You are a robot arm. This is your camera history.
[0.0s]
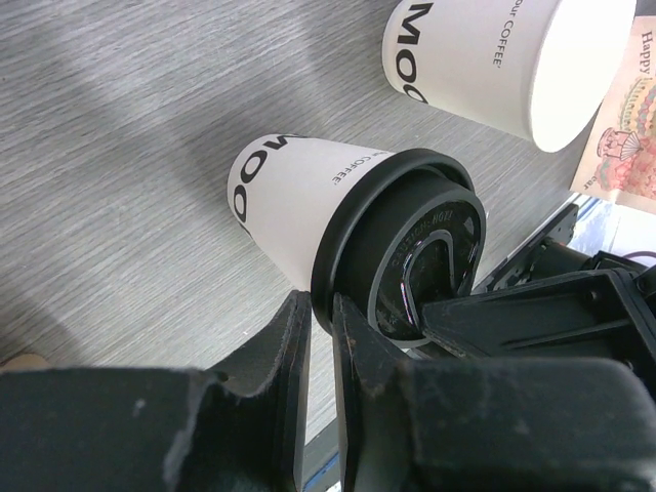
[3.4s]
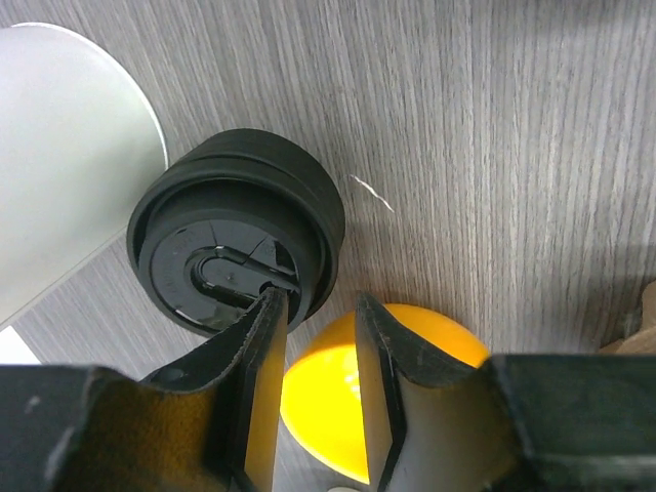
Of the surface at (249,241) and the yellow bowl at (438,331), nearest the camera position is the surface at (249,241).
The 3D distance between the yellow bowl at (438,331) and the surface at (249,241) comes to 9.2 centimetres.
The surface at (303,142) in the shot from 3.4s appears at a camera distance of 18.1 centimetres.
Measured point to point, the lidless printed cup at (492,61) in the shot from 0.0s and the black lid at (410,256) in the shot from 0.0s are 11.1 centimetres apart.
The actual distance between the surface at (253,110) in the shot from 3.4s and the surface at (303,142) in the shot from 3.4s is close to 2.6 centimetres.
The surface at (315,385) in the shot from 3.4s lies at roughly 20.1 centimetres from the camera.
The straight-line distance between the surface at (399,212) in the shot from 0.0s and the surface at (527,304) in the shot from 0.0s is 7.8 centimetres.
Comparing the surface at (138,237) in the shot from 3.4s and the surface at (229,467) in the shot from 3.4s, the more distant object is the surface at (138,237) in the shot from 3.4s.
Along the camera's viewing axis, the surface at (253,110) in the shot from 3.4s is 17.9 centimetres out.
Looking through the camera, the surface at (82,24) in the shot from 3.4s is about 17.7 centimetres away.
